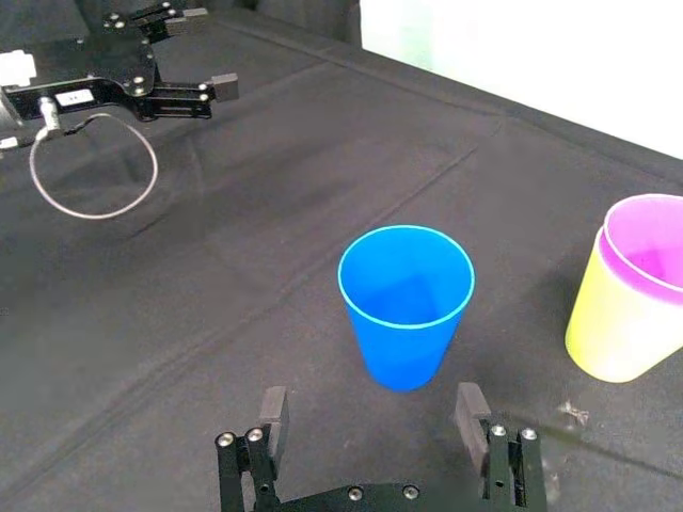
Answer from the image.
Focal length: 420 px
the table located at (213, 267) z distance from camera (centimetres) ... 32
depth at the blue cup located at (406, 304) (centimetres) ... 26
closer: the point at (540, 222) or the point at (513, 152) ... point at (540, 222)
distance camera to the point at (283, 329) (centimetres) ... 28
